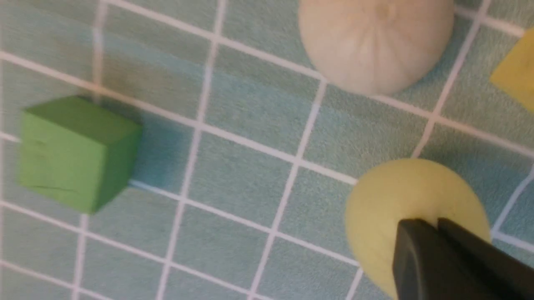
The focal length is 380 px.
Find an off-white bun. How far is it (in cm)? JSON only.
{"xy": [375, 41], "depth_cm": 12.0}
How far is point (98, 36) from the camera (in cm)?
16.3
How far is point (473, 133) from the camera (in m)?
0.16
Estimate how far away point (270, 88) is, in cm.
16.3
